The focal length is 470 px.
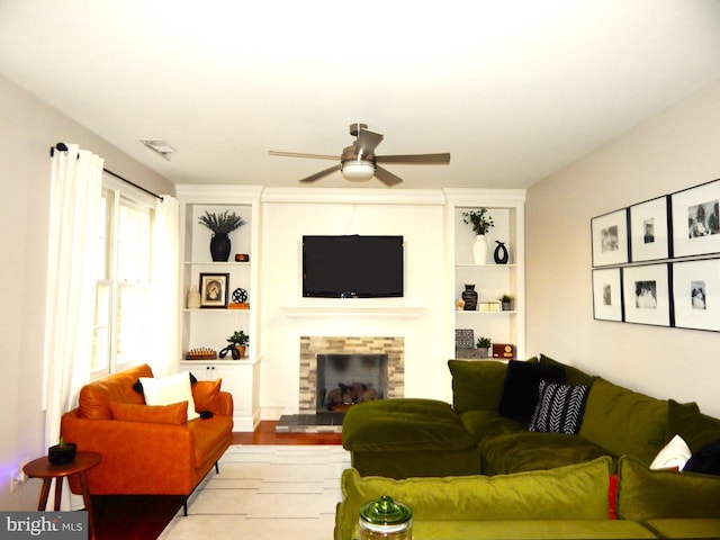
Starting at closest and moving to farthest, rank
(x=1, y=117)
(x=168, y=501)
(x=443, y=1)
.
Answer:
(x=443, y=1) < (x=1, y=117) < (x=168, y=501)

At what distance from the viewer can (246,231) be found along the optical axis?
5613 mm

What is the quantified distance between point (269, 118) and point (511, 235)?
3504 mm

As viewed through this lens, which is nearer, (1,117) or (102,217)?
(1,117)

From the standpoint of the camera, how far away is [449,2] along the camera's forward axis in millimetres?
1951

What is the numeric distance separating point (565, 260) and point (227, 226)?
11.8ft

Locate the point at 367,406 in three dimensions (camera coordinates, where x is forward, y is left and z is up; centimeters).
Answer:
(404, -6, -117)

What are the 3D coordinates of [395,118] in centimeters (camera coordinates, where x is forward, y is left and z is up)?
(325, -24, 104)

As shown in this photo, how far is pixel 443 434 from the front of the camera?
11.2ft

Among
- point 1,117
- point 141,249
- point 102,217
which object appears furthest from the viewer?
point 141,249

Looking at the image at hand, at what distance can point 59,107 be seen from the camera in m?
3.13

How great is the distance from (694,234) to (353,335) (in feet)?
11.8

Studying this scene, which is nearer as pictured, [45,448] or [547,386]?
[45,448]

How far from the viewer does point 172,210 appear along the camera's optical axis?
4824 mm

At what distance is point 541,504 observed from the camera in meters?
1.33

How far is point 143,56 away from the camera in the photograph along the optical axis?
7.97 feet

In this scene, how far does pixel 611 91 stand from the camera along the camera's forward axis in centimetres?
281

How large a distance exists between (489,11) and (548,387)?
8.74ft

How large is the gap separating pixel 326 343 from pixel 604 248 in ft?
10.3

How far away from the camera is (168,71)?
8.48 ft

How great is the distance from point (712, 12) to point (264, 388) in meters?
5.03

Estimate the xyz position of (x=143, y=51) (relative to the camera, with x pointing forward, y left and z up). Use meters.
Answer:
(2.38, 1.09, 1.10)

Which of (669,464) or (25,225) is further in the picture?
(25,225)
